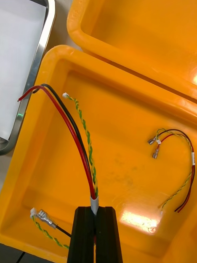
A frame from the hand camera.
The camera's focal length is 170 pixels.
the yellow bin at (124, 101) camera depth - 26.5 centimeters
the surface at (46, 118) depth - 24.7 centimeters
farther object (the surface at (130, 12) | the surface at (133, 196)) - the surface at (133, 196)
